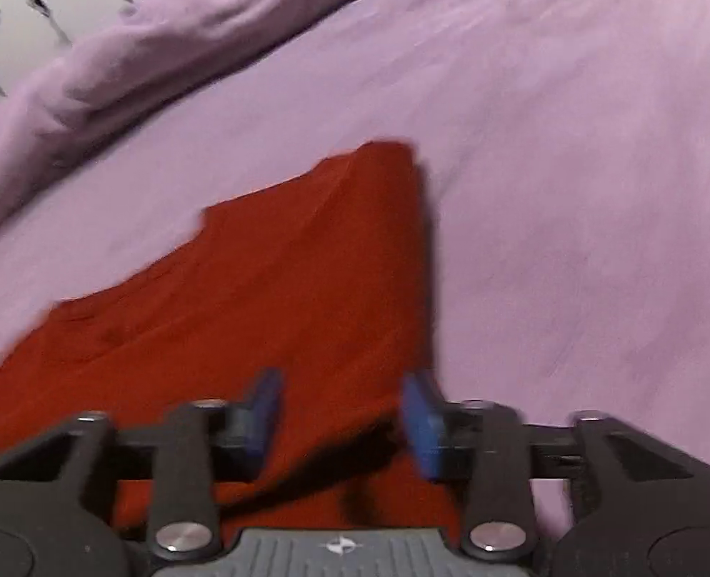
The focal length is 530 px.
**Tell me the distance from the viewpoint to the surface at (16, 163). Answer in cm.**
about 71.5 centimeters

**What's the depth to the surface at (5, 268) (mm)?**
about 612 millimeters

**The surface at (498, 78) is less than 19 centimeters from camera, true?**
no

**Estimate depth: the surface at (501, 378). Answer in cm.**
about 19.6 centimeters

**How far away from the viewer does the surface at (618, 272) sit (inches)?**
about 7.8 inches

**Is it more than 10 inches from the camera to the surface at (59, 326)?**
yes

